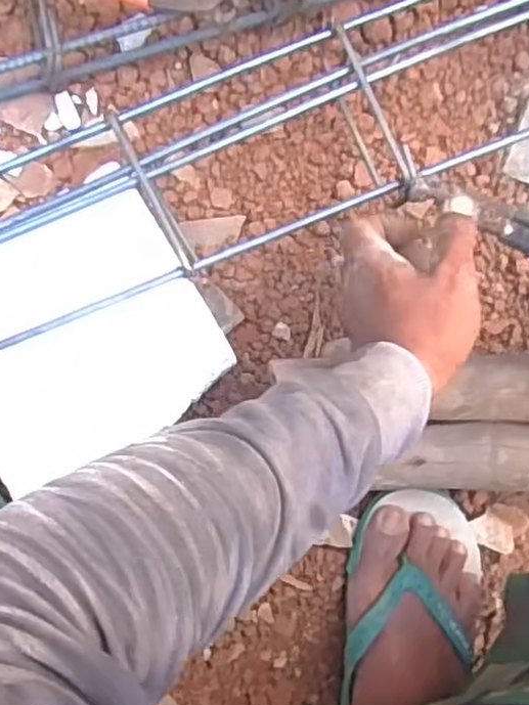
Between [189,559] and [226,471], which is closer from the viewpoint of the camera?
[189,559]

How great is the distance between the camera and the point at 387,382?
0.407 metres

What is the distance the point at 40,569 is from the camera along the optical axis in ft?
0.880

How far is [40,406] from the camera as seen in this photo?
558 millimetres

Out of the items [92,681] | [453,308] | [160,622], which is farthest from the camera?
[453,308]

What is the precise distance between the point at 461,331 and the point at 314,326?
0.222 meters

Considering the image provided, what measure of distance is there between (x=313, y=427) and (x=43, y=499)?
145 mm

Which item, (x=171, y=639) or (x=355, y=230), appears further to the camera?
(x=355, y=230)

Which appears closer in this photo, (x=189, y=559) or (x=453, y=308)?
(x=189, y=559)

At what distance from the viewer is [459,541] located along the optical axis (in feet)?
2.051

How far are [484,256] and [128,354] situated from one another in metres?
0.329

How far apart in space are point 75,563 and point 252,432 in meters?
0.118

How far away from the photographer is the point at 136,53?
640 millimetres

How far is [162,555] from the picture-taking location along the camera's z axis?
0.297 metres

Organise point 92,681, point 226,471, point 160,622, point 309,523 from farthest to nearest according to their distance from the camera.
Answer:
point 309,523
point 226,471
point 160,622
point 92,681

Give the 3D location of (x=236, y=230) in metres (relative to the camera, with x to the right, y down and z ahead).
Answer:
(-0.025, -0.110, 0.643)

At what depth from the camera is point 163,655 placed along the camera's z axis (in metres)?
0.300

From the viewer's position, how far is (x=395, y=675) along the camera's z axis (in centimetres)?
56.8

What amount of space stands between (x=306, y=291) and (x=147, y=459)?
0.346 meters

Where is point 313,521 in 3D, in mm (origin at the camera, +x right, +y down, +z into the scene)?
(26, 90, 381)

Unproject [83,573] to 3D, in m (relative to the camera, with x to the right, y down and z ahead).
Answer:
(-0.072, 0.087, 0.275)

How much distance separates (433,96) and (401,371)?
0.353m

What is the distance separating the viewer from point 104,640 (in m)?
0.274
